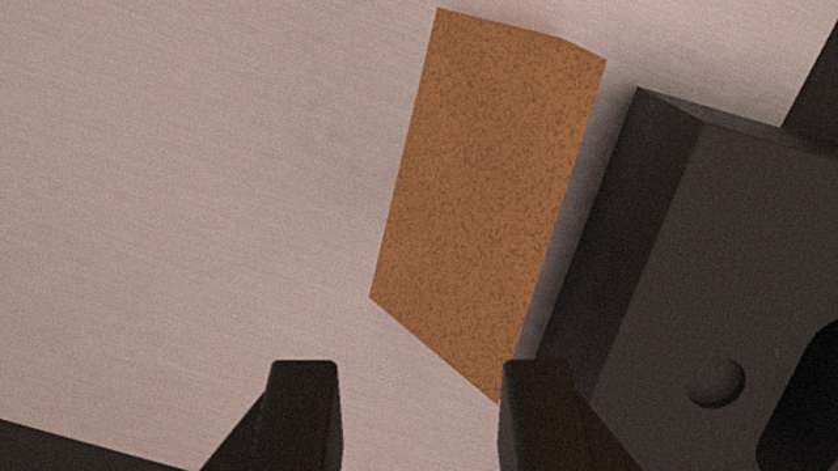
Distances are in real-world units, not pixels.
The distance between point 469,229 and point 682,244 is 68 millimetres.
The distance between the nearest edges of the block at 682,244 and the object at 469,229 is 27 millimetres.
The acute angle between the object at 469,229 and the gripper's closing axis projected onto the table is 76°.
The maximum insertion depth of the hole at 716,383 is 4 millimetres.
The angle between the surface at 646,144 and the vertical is 0°.
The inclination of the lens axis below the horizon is 70°.
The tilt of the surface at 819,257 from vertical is 90°.
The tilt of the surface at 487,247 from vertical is 36°.
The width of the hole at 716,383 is 19 millimetres.
